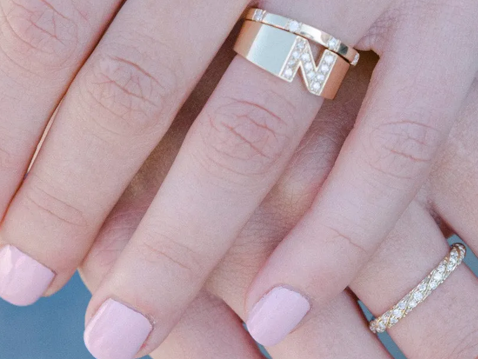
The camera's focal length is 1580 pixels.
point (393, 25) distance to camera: 26.1 cm
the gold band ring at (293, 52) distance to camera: 25.9 cm
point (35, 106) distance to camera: 26.8 cm
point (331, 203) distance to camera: 26.7 cm
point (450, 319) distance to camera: 28.2 cm
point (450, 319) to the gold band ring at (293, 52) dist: 5.9 cm
